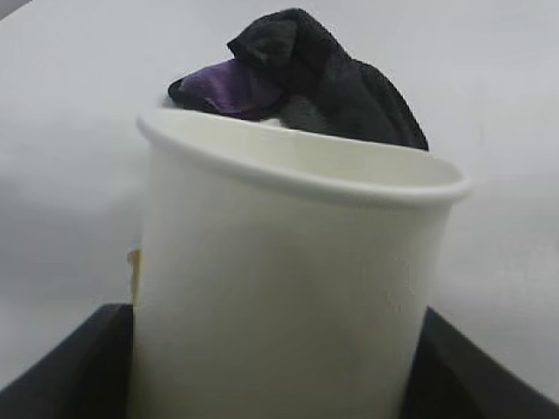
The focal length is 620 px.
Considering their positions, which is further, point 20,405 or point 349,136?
point 349,136

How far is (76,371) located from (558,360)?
214mm

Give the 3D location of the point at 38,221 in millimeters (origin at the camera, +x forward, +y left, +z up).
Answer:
(282, 114, -6)

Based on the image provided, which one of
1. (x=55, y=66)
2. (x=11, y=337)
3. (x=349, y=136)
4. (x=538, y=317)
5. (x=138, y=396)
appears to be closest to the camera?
(x=138, y=396)

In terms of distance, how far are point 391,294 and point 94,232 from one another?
0.701ft

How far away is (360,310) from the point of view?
0.090 metres

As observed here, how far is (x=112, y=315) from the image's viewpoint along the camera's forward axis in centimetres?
10.7

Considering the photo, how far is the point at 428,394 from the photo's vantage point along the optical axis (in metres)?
0.098

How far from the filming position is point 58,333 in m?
0.236

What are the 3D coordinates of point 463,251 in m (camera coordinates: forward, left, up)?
(0.289, -0.087, -0.020)

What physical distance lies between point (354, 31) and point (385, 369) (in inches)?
16.18

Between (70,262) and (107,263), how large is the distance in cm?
1.6

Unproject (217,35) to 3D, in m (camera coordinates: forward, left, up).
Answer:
(0.448, 0.047, 0.130)

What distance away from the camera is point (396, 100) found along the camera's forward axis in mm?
372

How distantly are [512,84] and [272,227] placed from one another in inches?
15.17

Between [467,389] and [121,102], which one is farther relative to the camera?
[121,102]

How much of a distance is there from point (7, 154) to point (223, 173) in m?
0.276

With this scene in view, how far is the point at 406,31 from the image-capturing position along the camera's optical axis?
477 mm

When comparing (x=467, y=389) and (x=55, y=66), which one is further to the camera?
(x=55, y=66)

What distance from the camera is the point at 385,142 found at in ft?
1.114

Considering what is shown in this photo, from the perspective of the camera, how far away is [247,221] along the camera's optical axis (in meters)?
0.082

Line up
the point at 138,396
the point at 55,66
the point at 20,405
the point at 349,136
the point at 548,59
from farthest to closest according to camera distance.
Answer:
the point at 548,59
the point at 55,66
the point at 349,136
the point at 138,396
the point at 20,405

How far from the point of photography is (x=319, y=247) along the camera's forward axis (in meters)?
0.083
